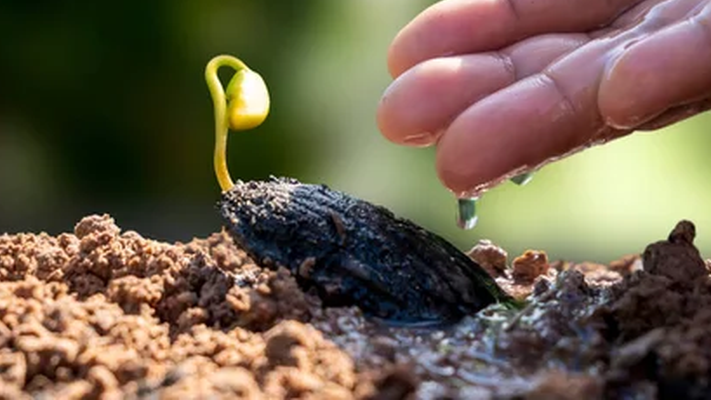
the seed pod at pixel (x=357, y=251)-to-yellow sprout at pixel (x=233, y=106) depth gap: 39 mm
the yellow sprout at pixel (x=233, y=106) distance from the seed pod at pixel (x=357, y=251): 51 mm
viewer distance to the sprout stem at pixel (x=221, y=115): 293 mm
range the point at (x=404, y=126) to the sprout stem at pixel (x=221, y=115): 45 mm
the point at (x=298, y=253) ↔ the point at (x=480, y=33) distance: 57 mm
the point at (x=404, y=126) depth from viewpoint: 264 mm
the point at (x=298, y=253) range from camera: 254 mm
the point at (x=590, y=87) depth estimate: 247 mm
